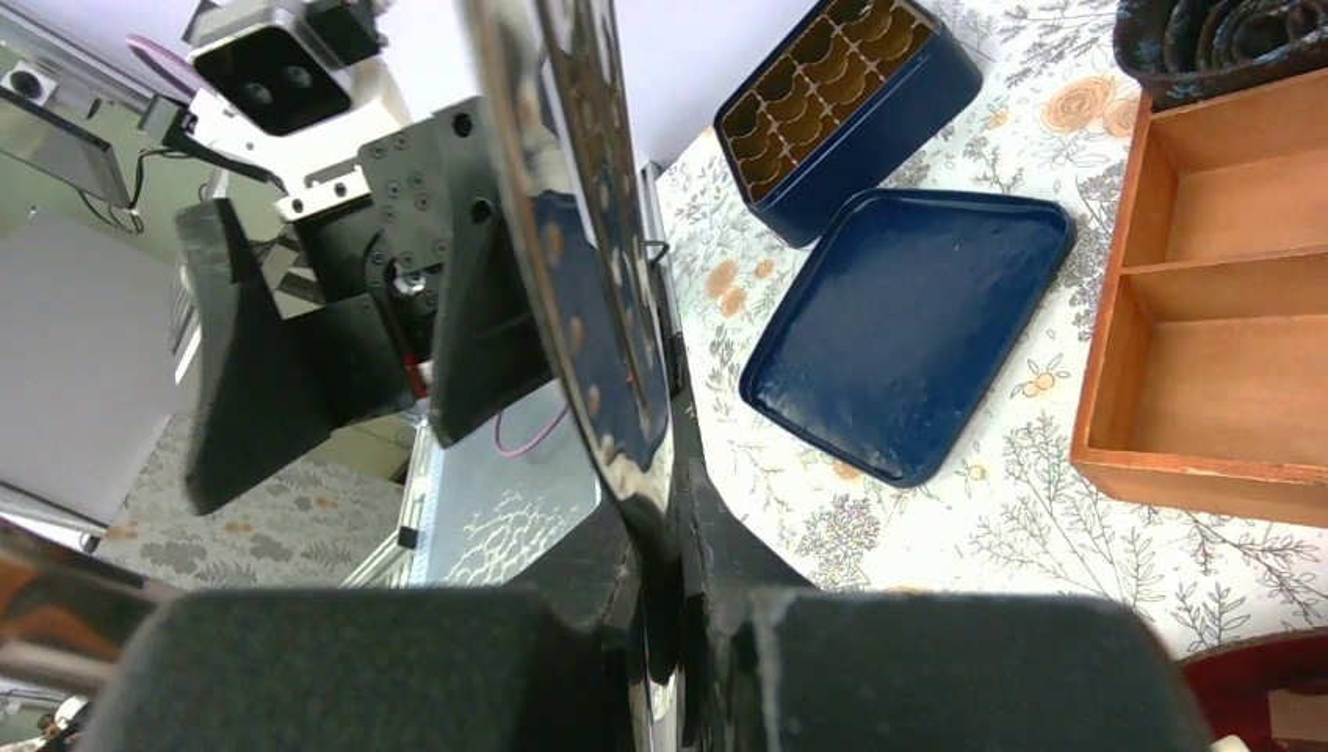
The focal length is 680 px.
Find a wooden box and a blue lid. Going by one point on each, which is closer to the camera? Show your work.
Wooden box: pixel (1201, 426), depth ≈ 28.3 cm
Blue lid: pixel (905, 309), depth ≈ 43.7 cm
Depths: 28.3 < 43.7
Closer: wooden box
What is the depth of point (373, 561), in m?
0.941
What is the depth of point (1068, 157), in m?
0.396
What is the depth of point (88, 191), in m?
0.812
